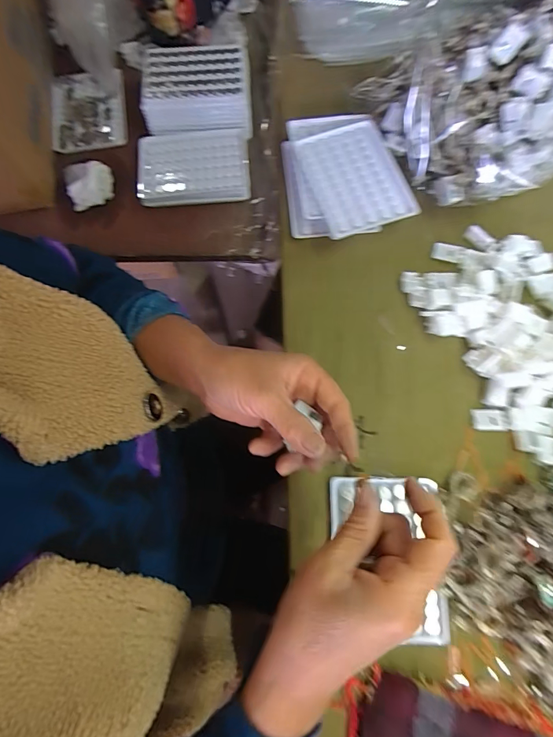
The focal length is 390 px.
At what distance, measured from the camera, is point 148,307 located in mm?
345

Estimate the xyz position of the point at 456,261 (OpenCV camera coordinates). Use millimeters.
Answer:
(191, -113, 416)

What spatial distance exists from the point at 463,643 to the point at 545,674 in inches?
2.30

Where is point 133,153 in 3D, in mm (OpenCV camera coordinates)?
(-186, -279, 509)

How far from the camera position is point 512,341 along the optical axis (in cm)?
36.9

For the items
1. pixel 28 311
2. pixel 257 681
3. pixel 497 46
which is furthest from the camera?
pixel 497 46

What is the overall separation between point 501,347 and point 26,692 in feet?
1.393

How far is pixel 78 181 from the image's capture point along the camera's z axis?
1.564ft

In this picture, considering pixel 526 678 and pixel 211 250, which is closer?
pixel 526 678

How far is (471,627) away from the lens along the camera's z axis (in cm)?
32.8

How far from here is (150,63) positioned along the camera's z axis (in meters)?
0.493

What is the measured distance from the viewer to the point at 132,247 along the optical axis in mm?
483

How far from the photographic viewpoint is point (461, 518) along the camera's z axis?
34.7cm

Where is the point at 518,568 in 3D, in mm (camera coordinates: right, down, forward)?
(203, 168, 329)

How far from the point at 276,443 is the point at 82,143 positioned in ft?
1.566

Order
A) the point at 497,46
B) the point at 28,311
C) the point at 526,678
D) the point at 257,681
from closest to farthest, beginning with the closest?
the point at 257,681 < the point at 28,311 < the point at 526,678 < the point at 497,46

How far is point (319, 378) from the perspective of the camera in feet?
0.971

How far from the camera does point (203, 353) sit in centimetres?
30.5

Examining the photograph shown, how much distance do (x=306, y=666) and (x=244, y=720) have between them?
0.051 meters

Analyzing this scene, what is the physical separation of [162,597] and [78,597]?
0.221 feet

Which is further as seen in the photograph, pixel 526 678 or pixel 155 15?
pixel 155 15

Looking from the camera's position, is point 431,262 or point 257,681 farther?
point 431,262

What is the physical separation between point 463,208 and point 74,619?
1.612 feet
